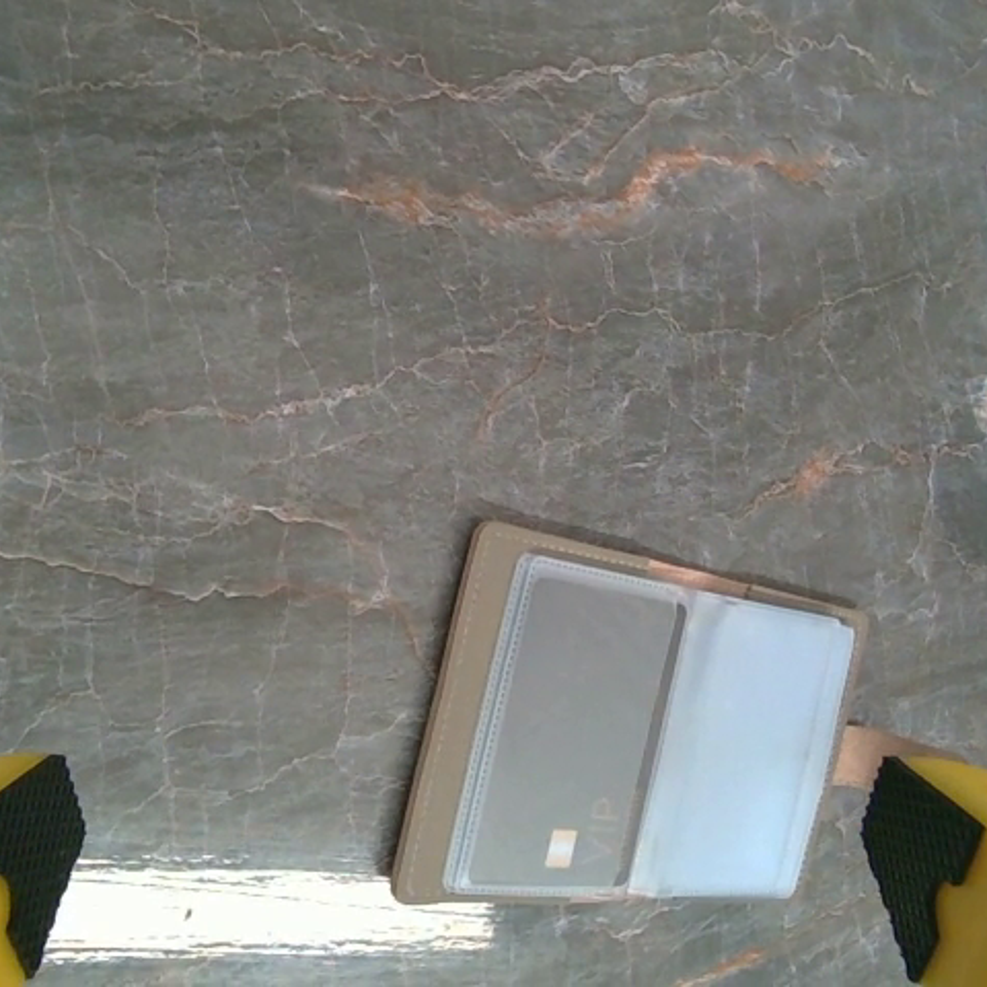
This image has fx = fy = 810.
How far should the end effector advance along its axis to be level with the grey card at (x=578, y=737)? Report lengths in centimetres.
11 centimetres

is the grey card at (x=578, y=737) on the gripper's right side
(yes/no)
Yes

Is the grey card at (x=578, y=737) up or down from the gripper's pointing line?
Down

